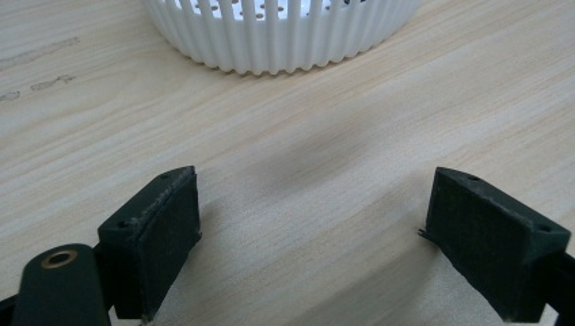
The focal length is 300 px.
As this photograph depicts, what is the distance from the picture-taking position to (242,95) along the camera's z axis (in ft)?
0.45

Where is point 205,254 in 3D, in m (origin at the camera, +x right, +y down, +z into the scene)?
(-0.029, 0.032, 0.103)

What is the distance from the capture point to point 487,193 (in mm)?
74

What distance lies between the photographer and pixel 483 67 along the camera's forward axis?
0.14 m

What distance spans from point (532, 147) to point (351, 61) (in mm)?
86

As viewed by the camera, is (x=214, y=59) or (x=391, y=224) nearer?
(x=391, y=224)

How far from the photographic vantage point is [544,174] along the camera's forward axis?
0.12 metres

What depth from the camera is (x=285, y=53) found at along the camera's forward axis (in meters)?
0.13

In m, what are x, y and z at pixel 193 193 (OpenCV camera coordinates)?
(-0.027, 0.008, 0.083)

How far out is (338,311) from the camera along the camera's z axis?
94mm

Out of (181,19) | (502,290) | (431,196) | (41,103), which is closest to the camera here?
(502,290)

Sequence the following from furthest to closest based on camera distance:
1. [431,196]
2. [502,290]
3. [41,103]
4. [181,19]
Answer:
1. [41,103]
2. [181,19]
3. [431,196]
4. [502,290]

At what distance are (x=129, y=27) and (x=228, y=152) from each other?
102 mm

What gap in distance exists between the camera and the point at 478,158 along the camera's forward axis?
0.390 feet

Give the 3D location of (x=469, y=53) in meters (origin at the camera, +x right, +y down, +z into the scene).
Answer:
(0.092, -0.055, 0.147)

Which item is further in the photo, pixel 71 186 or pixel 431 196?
pixel 71 186

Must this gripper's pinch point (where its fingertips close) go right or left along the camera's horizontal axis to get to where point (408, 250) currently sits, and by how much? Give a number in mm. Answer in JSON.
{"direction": "right", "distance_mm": 33}

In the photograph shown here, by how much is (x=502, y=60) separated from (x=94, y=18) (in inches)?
8.62

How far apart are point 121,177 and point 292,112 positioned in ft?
0.25

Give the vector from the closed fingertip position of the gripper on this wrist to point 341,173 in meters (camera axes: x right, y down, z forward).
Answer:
(0.012, -0.004, 0.004)

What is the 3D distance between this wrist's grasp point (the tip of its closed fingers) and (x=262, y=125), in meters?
0.04

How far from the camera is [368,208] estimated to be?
0.11m

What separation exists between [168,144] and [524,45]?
0.18 metres

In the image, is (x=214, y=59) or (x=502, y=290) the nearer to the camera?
(x=502, y=290)

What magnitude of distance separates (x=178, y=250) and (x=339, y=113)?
3.49 inches

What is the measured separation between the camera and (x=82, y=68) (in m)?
0.15

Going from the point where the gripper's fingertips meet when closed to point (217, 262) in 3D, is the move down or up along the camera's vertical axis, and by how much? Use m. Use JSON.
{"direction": "down", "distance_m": 0.027}
